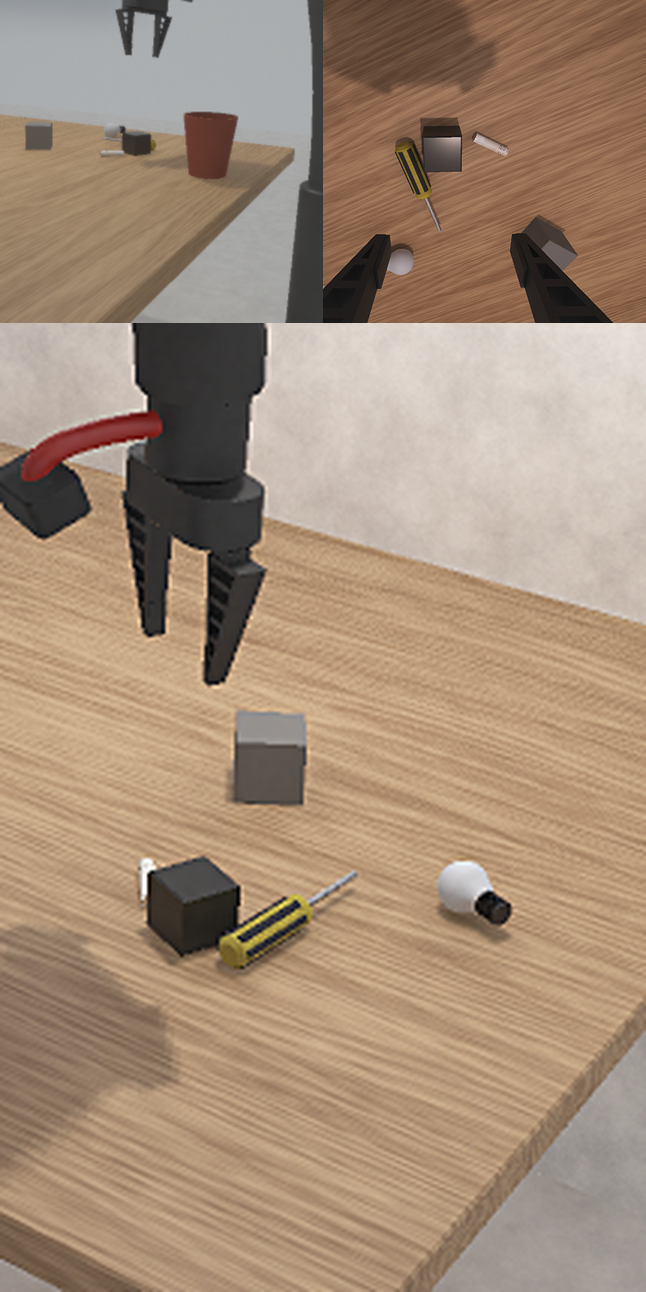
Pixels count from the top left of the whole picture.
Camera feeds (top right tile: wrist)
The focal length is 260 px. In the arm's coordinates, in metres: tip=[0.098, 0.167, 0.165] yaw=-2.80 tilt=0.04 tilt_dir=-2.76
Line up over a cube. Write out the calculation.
Cube: pixel (442, 149)
Spot straight below the gripper: (444, 143)
Gap right in the picture ≈ -0.002 m
Gap up in the picture ≈ -0.006 m
Picture right, in the arm's axes = (cos(yaw), sin(yaw)) = (cos(-2.80), sin(-2.80)) = (-0.942, -0.335)
Picture up, in the arm's axes = (-sin(yaw), cos(yaw)) = (0.335, -0.942)
Move = gap right × picture right + gap up × picture up = -0.002 × (-0.942, -0.335) + (-0.006) × (0.335, -0.942) = (0.000, 0.006) m
Goal = tip + move = (0.098, 0.167) + (0.000, 0.006) = (0.098, 0.173) m
Distance to move = √(0.000² + 0.006²) = 0.006 m
Lined up before moving (within 0.02 m)? 0.006 < 0.02, so yes
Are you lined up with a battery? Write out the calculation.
Battery: pixel (490, 144)
Spot straight below the gripper: (444, 143)
Gap right in the picture ≈ 0.054 m
Gap up in the picture ≈ -0.013 m
Picture right, in the arm's axes = (cos(yaw), sin(yaw)) = (cos(-2.80), sin(-2.80)) = (-0.942, -0.335)
Picture up, in the arm's axes = (-sin(yaw), cos(yaw)) = (0.335, -0.942)
Move = gap right × picture right + gap up × picture up = 0.054 × (-0.942, -0.335) + (-0.013) × (0.335, -0.942) = (-0.055, -0.006) m
Goal = tip + move = (0.098, 0.167) + (-0.055, -0.006) = (0.043, 0.161) m
Distance to move = √((-0.055)² + (-0.006)²) = 0.055 m
Lined up (within 0.02 m)? 0.055 ≥ 0.02, so no
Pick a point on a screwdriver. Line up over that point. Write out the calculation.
Screwdriver: pixel (416, 174)
Spot straight below the gripper: (444, 143)
Gap right in the picture ≈ -0.033 m
Gap up in the picture ≈ -0.043 m
Picture right, in the arm's axes = (cos(yaw), sin(yaw)) = (cos(-2.80), sin(-2.80)) = (-0.942, -0.335)
Picture up, in the arm's axes = (-sin(yaw), cos(yaw)) = (0.335, -0.942)
Move = gap right × picture right + gap up × picture up = -0.033 × (-0.942, -0.335) + (-0.043) × (0.335, -0.942) = (0.017, 0.052) m
Goal = tip + move = (0.098, 0.167) + (0.017, 0.052) = (0.115, 0.219) m
Distance to move = √(0.017² + 0.052²) = 0.055 m
Lined up before moving (within 0.02 m)? 0.055 ≥ 0.02, so no
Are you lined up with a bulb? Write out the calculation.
Bulb: pixel (401, 262)
Spot straight below the gripper: (444, 143)
Gap right in the picture ≈ -0.059 m
Gap up in the picture ≈ -0.166 m
Picture right, in the arm's axes = (cos(yaw), sin(yaw)) = (cos(-2.80), sin(-2.80)) = (-0.942, -0.335)
Picture up, in the arm's axes = (-sin(yaw), cos(yaw)) = (0.335, -0.942)
Move = gap right × picture right + gap up × picture up = -0.059 × (-0.942, -0.335) + (-0.166) × (0.335, -0.942) = (0.000, 0.176) m
Goal = tip + move = (0.098, 0.167) + (0.000, 0.176) = (0.098, 0.343) m
Distance to move = √(0.000² + 0.176²) = 0.176 m
Lined up (within 0.02 m)? 0.176 ≥ 0.02, so no
